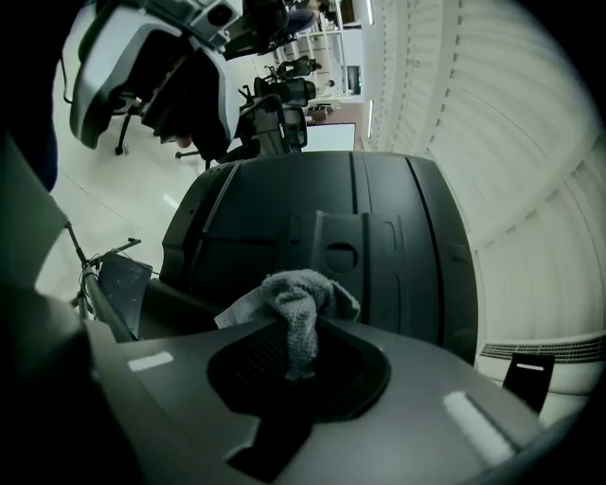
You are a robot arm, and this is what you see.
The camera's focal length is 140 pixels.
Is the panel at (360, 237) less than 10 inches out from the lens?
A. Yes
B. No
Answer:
A
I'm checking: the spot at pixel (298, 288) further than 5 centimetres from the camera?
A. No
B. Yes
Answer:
B
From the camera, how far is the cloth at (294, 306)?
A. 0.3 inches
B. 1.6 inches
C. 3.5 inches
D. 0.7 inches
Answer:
C
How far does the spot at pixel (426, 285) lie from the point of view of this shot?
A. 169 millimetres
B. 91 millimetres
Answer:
A
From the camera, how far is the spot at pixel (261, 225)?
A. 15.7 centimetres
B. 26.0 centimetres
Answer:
B
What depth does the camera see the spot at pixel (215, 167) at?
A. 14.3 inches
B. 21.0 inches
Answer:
A
